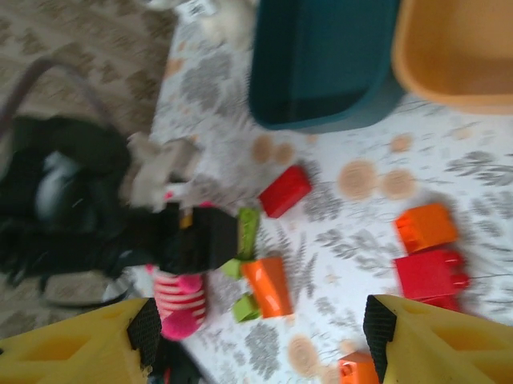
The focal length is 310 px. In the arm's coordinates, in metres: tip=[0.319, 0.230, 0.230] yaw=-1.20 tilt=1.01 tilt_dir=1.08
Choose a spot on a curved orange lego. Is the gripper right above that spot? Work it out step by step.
Curved orange lego: pixel (264, 274)
Going straight down, the gripper lands at: (448, 286)
Gap right in the image ~ -0.180 m
Gap up in the image ~ 0.012 m
Image right, in the arm's axes = (cos(yaw), sin(yaw)) = (cos(-1.20), sin(-1.20)) = (0.362, -0.932)
Image up, in the arm's axes = (-sin(yaw), cos(yaw)) = (0.932, 0.362)
Move = gap right * image right + gap up * image up = -0.180 * (0.362, -0.932) + 0.012 * (0.932, 0.362) = (-0.054, 0.172) m
Goal = tip + move = (0.319, 0.230) + (-0.054, 0.172) = (0.265, 0.402) m
Length of the move = sqrt((-0.054)**2 + 0.172**2) = 0.180 m
Lined up (within 0.02 m)? 0.180 >= 0.02, so no
